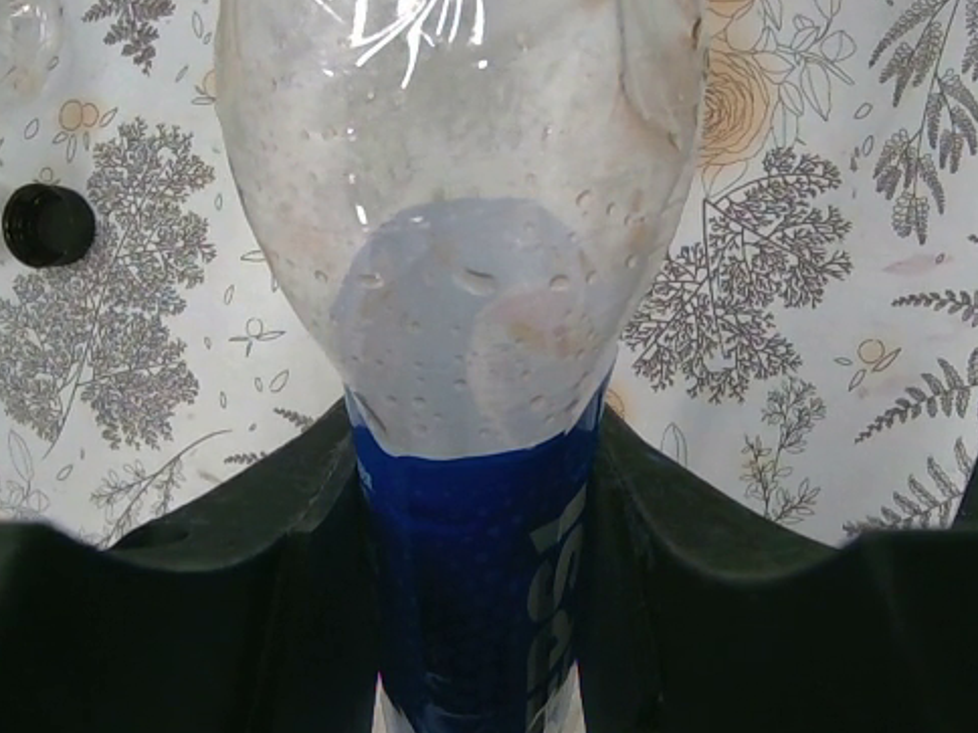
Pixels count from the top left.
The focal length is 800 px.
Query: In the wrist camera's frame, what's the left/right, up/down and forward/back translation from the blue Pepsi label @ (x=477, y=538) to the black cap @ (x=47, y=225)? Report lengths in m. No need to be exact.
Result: 0.16 m left / 0.05 m up / 0.20 m forward
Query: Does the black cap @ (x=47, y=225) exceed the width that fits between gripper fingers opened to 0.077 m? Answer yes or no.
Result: no
